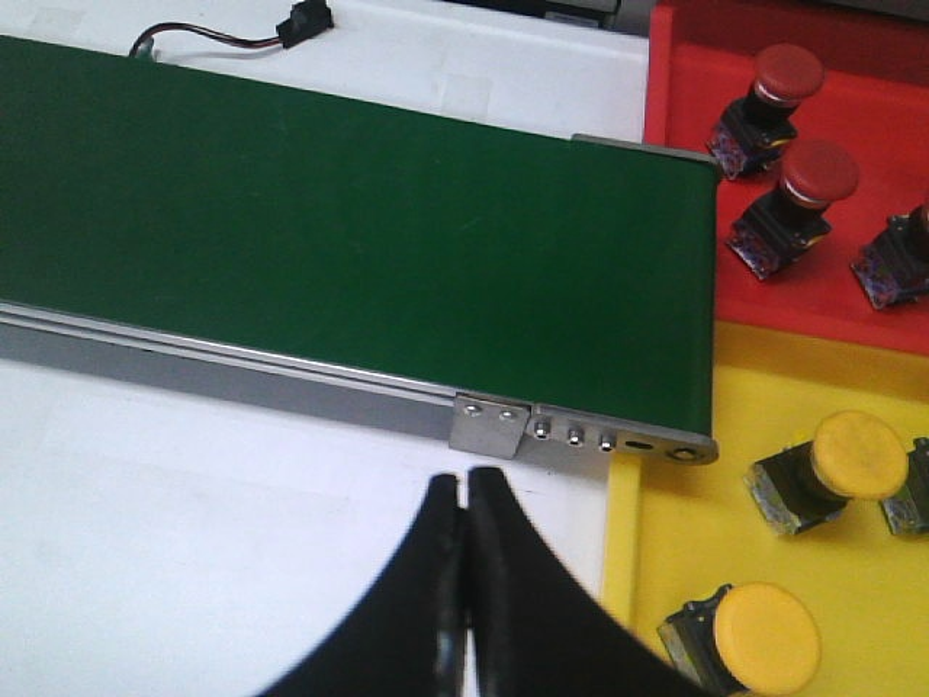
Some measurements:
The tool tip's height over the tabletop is 232 mm.
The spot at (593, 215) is 69 mm above the tabletop.
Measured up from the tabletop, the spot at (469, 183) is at 69 mm.
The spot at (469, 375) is 69 mm above the tabletop.
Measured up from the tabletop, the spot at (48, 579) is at 0 mm.
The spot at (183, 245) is 71 mm above the tabletop.
